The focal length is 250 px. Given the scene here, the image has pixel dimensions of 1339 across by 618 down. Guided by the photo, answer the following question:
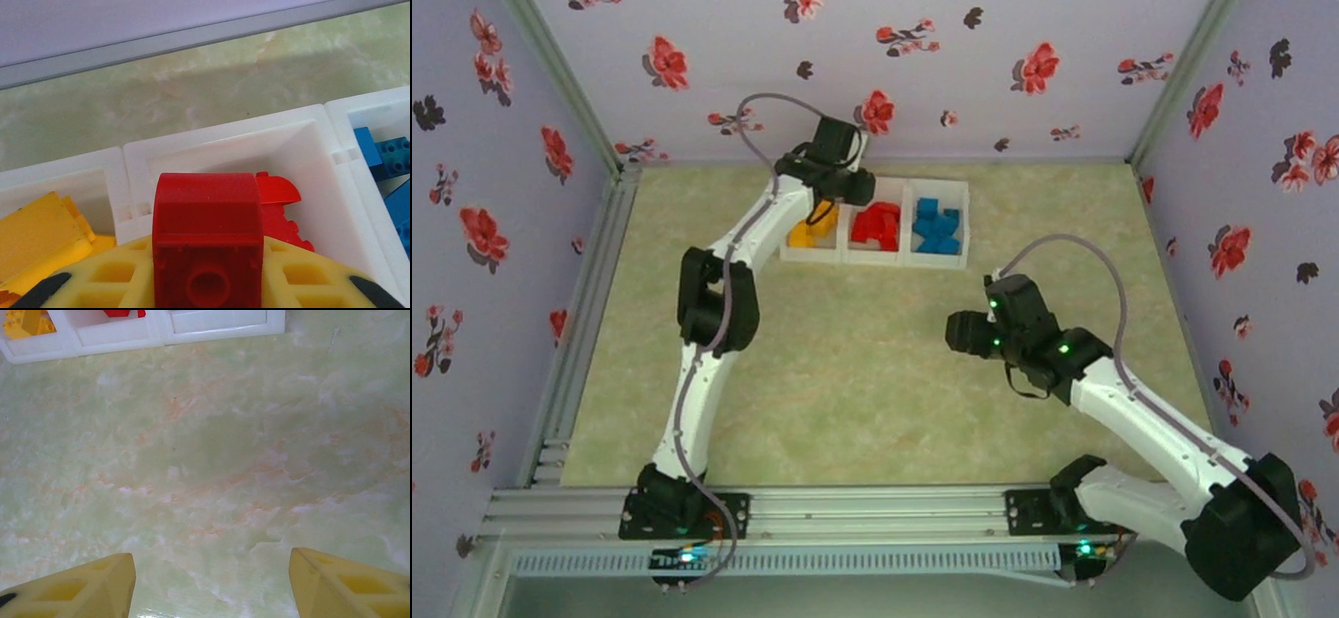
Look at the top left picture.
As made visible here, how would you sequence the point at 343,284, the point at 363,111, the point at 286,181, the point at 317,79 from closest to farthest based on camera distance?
the point at 343,284
the point at 363,111
the point at 286,181
the point at 317,79

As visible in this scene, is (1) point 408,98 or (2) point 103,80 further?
(2) point 103,80

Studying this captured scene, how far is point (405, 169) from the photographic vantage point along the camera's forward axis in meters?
0.212

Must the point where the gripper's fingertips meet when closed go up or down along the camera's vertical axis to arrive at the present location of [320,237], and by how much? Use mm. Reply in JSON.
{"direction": "down", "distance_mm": 27}

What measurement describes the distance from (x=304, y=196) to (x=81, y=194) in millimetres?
147

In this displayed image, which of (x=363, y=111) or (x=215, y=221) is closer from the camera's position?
(x=215, y=221)

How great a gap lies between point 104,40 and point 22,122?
10.8 centimetres

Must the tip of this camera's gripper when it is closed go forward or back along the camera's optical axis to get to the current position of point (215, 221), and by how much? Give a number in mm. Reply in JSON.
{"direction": "back", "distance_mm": 25}

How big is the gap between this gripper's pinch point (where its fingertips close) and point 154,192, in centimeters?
4.2

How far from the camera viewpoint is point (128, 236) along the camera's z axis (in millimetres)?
120

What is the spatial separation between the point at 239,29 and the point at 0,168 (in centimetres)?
25.5

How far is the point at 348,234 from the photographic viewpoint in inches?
5.59

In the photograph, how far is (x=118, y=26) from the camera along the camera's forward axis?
23.8 centimetres

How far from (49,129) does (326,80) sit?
0.262 meters

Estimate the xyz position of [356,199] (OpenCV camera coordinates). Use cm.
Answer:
(8.4, 2.6, 13.9)

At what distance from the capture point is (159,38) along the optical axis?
255 millimetres

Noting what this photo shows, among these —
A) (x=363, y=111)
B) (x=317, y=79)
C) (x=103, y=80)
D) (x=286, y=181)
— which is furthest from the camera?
(x=317, y=79)

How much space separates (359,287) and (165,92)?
205 mm

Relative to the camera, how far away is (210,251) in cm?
6.9

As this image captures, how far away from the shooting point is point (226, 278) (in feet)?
0.224

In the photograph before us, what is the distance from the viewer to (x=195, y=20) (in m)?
0.262

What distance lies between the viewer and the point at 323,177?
15.3cm

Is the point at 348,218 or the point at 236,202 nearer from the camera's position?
the point at 236,202

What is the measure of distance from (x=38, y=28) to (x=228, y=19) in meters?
0.183

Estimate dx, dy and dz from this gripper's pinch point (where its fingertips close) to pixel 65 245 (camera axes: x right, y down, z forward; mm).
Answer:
(-72, 16, 31)

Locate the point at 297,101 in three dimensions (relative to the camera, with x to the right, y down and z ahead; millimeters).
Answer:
(89, -50, 243)

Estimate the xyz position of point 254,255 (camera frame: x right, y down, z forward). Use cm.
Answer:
(1.4, 2.8, 6.9)
